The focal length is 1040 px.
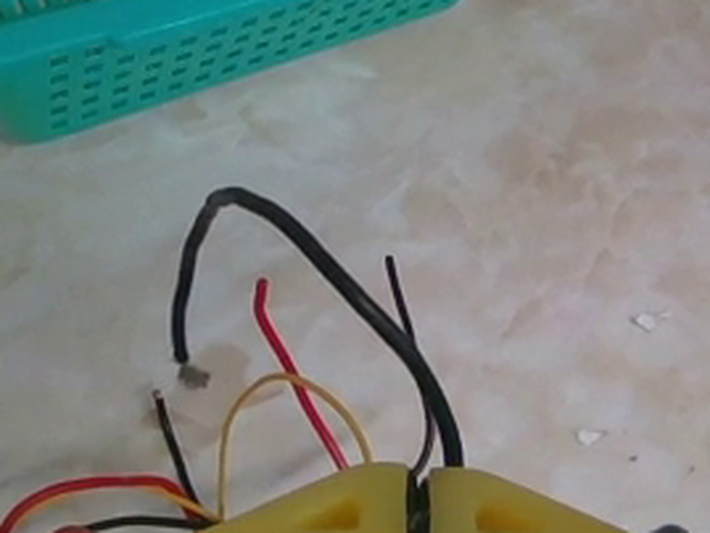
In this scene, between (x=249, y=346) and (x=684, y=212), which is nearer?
(x=249, y=346)

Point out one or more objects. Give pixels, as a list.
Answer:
- black cable (336,281)

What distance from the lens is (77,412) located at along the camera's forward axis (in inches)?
13.31

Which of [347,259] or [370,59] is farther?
[370,59]

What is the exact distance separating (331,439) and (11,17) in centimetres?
19.9

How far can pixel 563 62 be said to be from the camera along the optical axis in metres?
0.429

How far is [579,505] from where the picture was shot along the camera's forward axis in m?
0.348

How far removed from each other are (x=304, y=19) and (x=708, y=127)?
18.0cm

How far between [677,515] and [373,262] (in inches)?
5.25

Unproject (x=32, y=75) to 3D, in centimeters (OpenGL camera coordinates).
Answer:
(-9.5, 5.7, -30.8)

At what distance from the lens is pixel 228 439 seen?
1.118 ft

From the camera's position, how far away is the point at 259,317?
358 mm

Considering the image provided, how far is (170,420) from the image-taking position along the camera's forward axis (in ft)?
1.117

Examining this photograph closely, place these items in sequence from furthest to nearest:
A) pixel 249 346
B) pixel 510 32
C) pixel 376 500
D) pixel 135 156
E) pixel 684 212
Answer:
pixel 510 32, pixel 684 212, pixel 135 156, pixel 249 346, pixel 376 500

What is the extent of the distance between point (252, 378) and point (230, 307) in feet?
0.086

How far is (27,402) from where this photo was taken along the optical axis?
0.337 metres

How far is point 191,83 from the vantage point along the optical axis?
1.228ft

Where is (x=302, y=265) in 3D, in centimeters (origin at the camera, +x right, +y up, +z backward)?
(-1.8, 0.1, -37.0)
